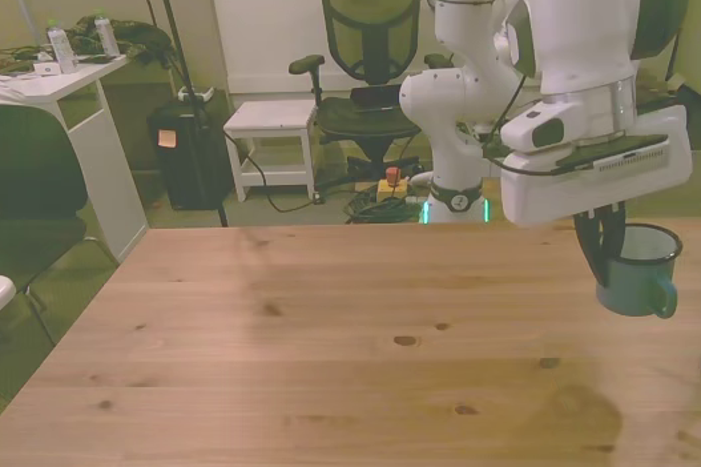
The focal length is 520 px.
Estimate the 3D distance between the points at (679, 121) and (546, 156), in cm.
14.4
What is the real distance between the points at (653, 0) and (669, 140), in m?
0.139
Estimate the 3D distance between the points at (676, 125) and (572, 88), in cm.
12.7
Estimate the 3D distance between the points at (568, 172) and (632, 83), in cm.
9.8
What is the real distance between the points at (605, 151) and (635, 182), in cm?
5.9
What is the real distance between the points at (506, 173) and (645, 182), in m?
0.147
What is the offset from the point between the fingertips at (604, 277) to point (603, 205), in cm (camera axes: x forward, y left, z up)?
-4.0, 1.8, 7.8
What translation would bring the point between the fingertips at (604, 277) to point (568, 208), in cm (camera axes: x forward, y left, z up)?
-5.6, 6.1, 7.4
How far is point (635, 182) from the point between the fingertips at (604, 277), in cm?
11.5
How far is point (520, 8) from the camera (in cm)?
53.9
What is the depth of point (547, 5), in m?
0.472
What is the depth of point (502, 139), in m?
0.549
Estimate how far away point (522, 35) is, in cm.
53.3
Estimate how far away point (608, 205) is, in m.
0.557
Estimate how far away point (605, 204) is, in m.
0.556
